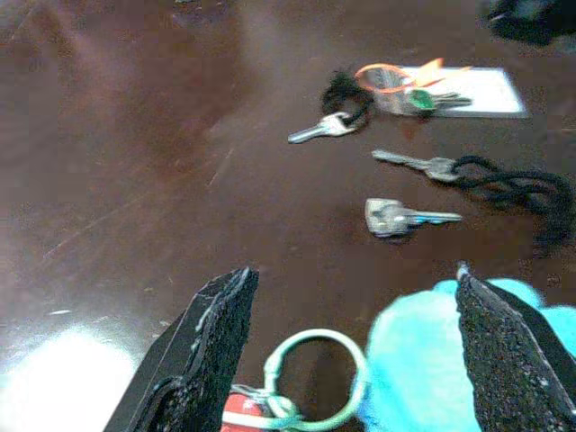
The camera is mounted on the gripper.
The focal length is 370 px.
the surface at 458,175 ↔ the surface at 265,75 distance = 15.7 cm
the surface at 283,344 distance from lens = 15.5 cm
the surface at 283,344 ↔ the surface at 179,98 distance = 18.9 cm
the surface at 458,175 z-depth = 22.1 cm
the surface at 351,107 distance from lens = 26.0 cm
